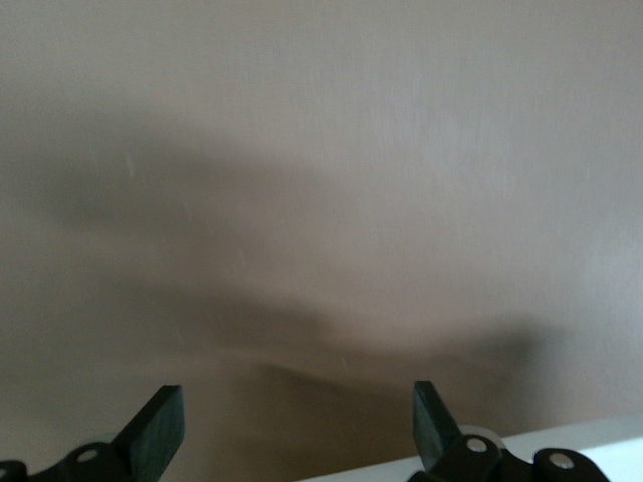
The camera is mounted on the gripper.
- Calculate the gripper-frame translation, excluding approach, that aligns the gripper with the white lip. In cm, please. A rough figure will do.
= right: 14 / down: 4
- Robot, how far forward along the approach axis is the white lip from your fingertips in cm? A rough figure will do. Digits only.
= 3
